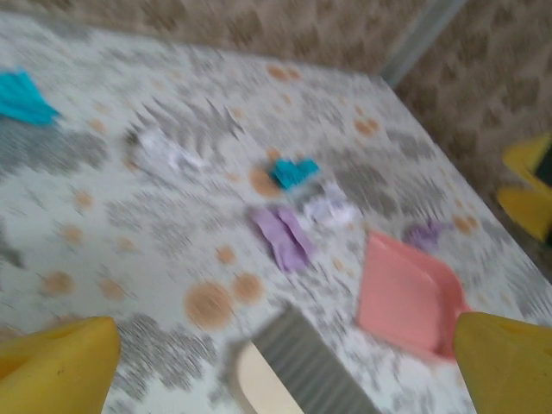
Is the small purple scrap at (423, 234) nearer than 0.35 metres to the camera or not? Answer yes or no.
No.
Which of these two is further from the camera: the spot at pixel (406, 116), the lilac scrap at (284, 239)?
The spot at pixel (406, 116).
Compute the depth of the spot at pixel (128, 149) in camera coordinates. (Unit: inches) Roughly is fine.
14 inches.
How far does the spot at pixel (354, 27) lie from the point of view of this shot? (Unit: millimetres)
688 millimetres.
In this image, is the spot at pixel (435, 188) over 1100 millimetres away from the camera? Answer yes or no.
No.
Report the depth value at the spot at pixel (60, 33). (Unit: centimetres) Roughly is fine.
40 centimetres.
